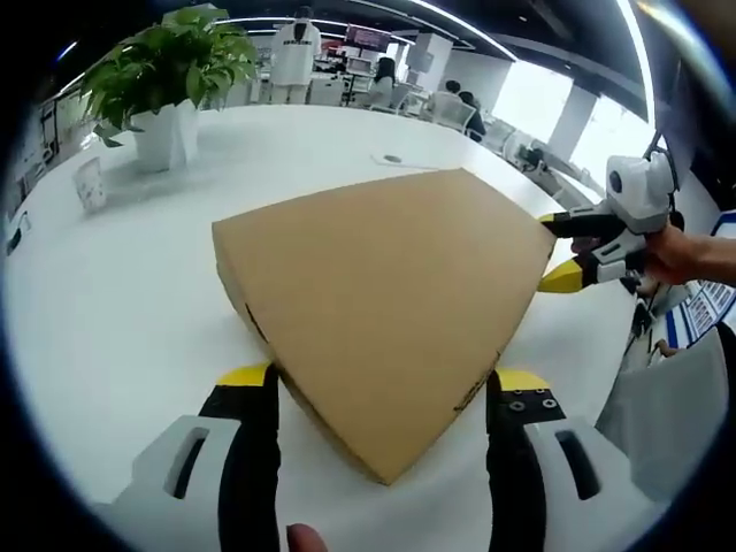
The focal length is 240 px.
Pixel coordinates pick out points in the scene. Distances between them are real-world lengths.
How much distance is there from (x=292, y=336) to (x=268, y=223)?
0.070 meters

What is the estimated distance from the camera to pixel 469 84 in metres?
4.562

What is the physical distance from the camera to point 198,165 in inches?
12.80

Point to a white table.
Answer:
(127, 312)

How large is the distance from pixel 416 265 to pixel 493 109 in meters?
6.353

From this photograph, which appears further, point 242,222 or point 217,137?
point 217,137

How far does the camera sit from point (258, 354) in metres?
0.161

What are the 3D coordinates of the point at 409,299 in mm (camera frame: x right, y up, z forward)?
(15, -16, 118)

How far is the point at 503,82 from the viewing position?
3.980m

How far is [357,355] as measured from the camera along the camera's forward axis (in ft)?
0.299

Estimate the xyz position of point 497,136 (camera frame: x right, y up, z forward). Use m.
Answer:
(2.019, 2.225, 3.364)

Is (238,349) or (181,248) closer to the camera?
(238,349)

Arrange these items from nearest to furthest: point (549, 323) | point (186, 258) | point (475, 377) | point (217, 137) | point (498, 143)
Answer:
point (475, 377) < point (186, 258) < point (549, 323) < point (217, 137) < point (498, 143)

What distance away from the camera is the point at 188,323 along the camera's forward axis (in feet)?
0.509

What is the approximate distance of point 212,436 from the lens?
47mm

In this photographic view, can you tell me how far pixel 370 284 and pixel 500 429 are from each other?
86mm

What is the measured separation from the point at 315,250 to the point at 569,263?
21.2 cm

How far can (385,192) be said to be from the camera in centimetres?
18.3
